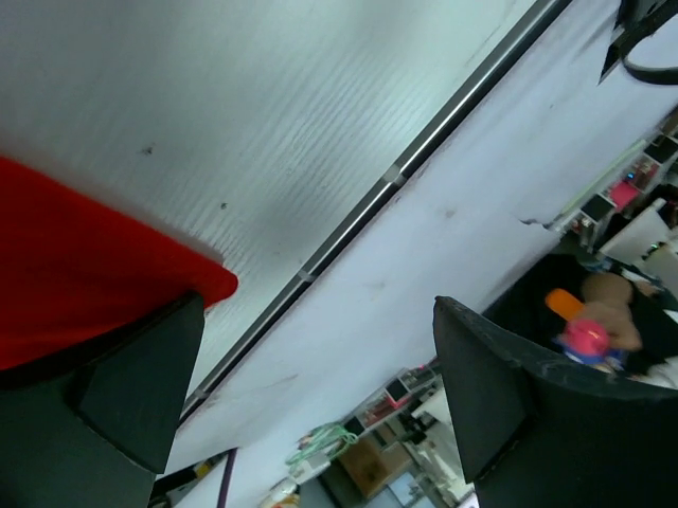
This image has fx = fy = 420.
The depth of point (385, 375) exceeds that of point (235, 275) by 0.45m.
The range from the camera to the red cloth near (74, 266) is 0.11m.
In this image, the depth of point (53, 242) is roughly 0.10m.
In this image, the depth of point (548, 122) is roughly 0.26m.
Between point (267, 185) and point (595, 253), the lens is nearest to point (267, 185).
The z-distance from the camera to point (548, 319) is 0.85m.
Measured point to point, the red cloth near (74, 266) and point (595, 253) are 0.98m apart.
